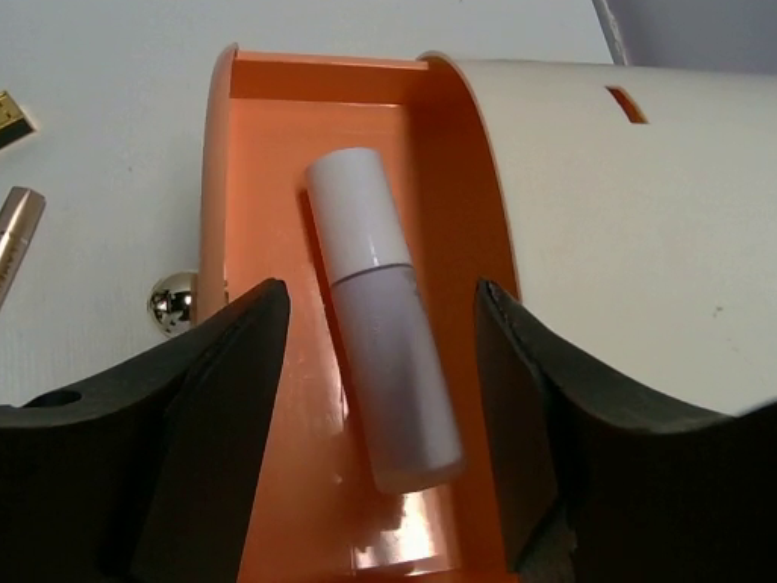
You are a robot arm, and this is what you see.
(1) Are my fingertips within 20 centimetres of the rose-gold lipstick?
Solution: no
